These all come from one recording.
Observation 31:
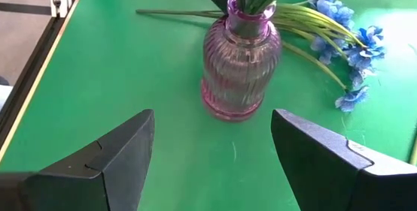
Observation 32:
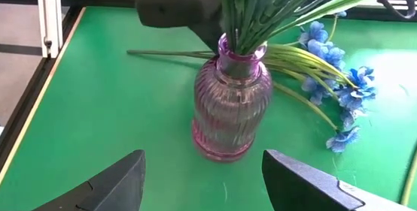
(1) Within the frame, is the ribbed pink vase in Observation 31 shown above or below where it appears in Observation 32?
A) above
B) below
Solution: A)
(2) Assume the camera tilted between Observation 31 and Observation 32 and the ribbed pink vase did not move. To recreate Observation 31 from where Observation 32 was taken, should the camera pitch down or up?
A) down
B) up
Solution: A)
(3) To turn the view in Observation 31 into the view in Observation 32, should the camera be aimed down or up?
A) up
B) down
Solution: A)
